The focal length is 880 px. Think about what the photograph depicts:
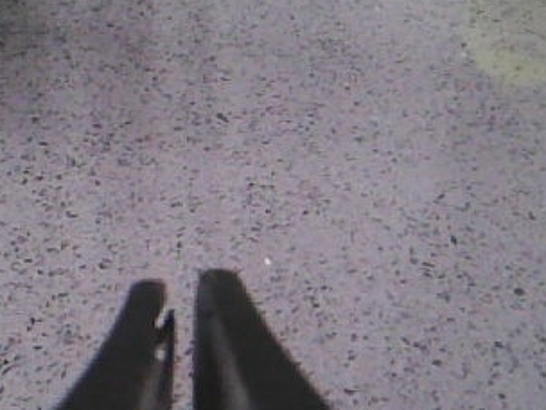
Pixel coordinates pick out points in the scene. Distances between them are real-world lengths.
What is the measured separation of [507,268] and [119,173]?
140mm

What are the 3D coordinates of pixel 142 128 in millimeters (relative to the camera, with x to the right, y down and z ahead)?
(-51, -30, 344)

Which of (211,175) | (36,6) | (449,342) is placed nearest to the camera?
(449,342)

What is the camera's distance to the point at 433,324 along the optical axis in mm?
292

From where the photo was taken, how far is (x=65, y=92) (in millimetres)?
356

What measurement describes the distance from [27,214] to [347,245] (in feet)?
0.369

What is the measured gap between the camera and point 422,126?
36.0 cm

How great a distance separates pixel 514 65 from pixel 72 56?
195mm

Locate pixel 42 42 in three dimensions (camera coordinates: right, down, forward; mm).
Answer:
(-102, -72, 379)

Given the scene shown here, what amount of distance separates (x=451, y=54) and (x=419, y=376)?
17.1 centimetres

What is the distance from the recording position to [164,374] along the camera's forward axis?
9.1 cm

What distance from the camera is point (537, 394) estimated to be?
27.8cm

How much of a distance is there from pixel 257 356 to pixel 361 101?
0.284 m

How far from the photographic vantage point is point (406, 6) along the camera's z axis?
0.423 meters

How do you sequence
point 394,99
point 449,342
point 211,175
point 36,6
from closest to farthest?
point 449,342, point 211,175, point 394,99, point 36,6

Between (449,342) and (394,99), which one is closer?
(449,342)

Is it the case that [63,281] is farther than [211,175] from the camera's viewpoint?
No

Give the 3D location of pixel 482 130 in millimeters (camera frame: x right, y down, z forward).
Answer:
(84, -31, 363)

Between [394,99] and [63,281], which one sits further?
[394,99]

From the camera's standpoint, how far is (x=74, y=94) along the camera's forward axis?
1.167 ft

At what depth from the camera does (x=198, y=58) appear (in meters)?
0.380

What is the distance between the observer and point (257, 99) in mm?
363

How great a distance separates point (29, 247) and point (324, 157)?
117mm
